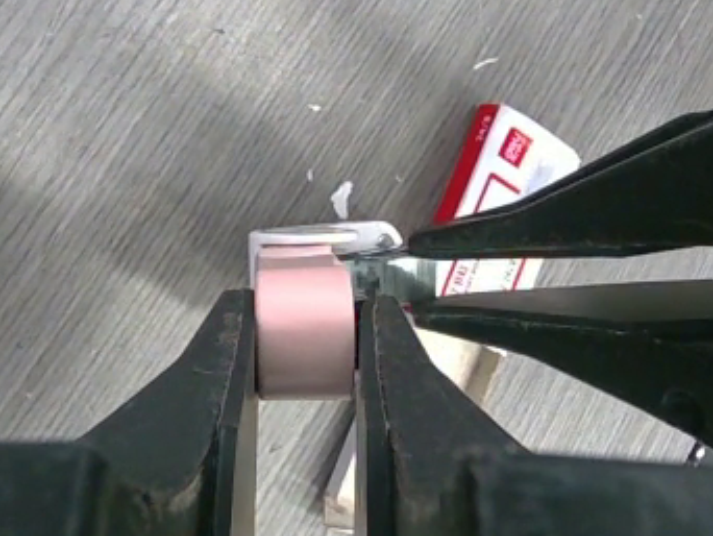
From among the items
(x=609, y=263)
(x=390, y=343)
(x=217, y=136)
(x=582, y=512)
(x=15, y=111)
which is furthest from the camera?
(x=609, y=263)

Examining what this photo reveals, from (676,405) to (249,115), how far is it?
0.406ft

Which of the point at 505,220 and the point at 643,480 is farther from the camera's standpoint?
the point at 505,220

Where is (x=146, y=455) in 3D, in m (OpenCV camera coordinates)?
(-0.020, 0.017, 0.076)

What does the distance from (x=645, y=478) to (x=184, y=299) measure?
18.5 cm

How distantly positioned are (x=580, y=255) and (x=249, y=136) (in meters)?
0.093

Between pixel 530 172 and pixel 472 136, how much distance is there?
2.2cm

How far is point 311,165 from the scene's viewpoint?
0.225 metres

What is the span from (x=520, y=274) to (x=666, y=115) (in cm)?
9.2

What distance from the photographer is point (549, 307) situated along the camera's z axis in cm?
18.3

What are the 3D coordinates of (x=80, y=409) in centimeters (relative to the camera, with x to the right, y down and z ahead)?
(-6.9, 3.5, 20.2)

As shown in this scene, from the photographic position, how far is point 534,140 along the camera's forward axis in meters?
0.249

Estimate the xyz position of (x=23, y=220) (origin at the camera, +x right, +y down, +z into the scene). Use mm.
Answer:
(-78, -11, 188)

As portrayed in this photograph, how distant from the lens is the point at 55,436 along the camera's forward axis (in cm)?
20.0

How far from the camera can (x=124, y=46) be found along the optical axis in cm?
19.3

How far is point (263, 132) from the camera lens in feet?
0.708

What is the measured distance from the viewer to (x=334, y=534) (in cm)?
24.8

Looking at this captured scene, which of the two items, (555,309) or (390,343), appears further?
(555,309)

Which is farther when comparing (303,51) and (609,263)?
(609,263)

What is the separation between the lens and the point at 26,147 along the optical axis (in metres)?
0.185

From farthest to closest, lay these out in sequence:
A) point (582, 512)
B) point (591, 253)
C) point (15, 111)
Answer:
point (15, 111), point (591, 253), point (582, 512)

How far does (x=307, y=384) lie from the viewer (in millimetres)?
130
